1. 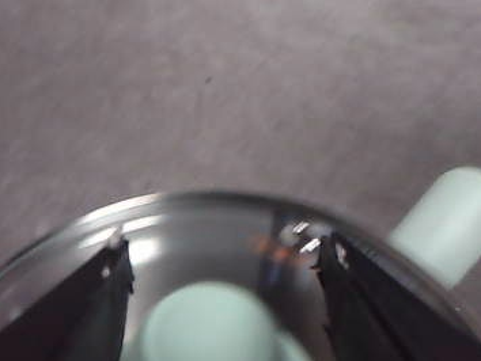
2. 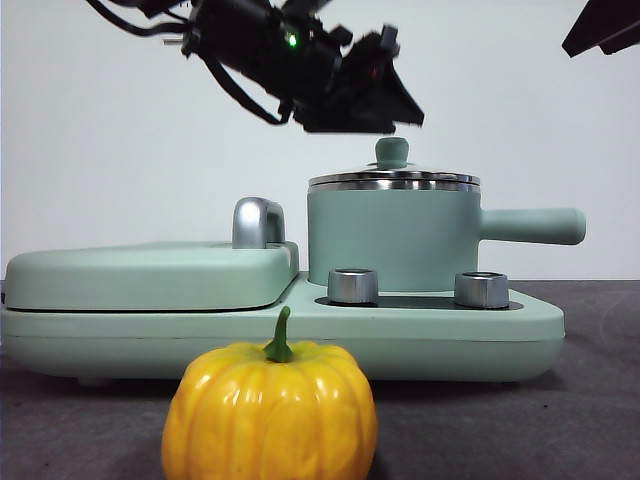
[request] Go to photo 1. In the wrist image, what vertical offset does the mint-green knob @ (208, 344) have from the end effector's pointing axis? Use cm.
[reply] down by 1.7 centimeters
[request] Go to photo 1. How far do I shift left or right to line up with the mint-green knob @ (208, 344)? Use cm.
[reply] left by 0.3 centimeters
